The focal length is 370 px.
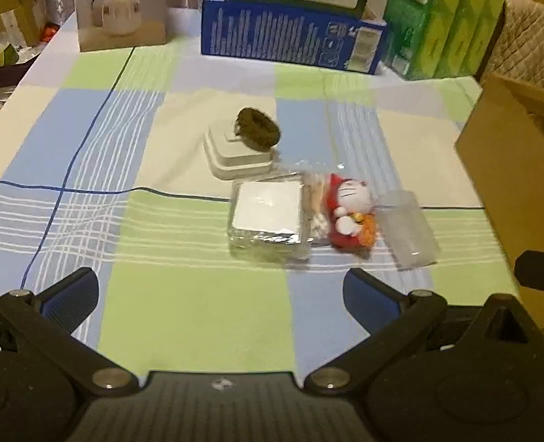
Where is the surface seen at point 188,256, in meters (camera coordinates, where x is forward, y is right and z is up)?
(0.307, -0.069, -0.030)

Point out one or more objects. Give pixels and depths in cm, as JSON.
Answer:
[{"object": "foil packet", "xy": [266, 217], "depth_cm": 30.8}]

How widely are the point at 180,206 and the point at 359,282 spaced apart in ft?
0.78

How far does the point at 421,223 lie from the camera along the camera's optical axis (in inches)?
14.37

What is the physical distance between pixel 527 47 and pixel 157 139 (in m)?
0.83

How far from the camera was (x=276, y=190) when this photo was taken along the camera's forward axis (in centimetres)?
32.3

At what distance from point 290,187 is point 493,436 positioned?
0.29 metres

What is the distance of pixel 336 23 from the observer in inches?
18.77

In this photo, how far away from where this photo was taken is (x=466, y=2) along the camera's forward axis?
486mm

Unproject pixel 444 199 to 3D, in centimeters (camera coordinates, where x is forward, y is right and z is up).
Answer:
(41.1, 20.7, 2.1)

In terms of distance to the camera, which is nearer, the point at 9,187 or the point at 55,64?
the point at 9,187

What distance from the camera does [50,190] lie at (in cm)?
31.4

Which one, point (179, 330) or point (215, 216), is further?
point (215, 216)

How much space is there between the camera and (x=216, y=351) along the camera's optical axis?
0.26 metres

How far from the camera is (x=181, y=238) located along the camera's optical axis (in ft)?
1.04

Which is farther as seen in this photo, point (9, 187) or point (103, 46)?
point (103, 46)

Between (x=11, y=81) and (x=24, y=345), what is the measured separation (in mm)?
1084

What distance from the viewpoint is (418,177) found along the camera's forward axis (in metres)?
0.43
